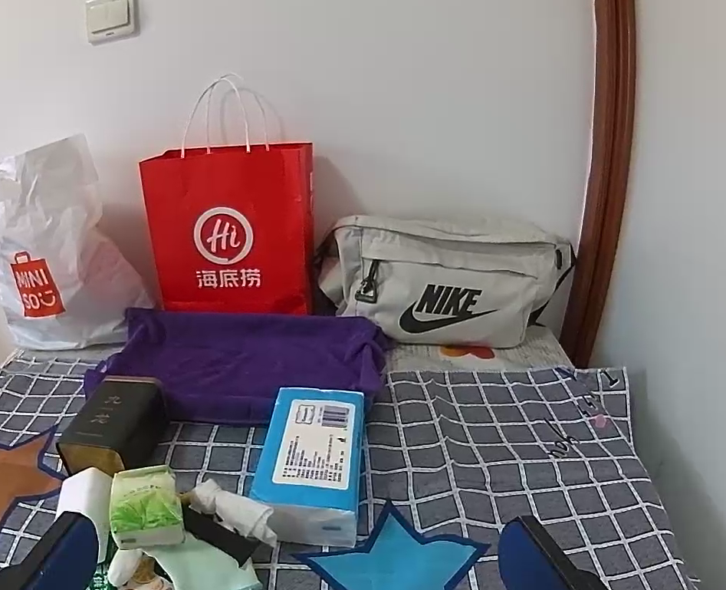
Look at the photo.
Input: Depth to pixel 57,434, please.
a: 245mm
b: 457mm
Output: b
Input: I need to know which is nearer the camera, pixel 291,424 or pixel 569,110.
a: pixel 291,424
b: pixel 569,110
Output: a
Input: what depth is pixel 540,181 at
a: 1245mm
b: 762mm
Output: b
